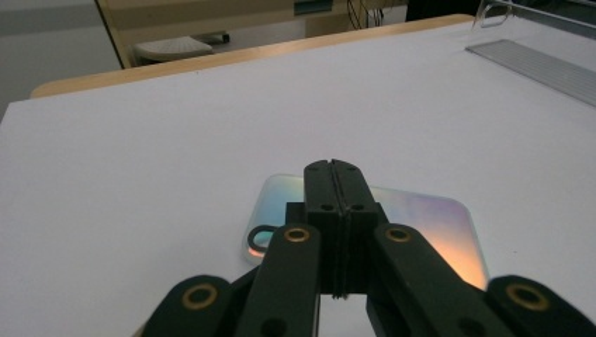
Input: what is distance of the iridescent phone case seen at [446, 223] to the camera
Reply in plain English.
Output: 21.2 centimeters, roughly.
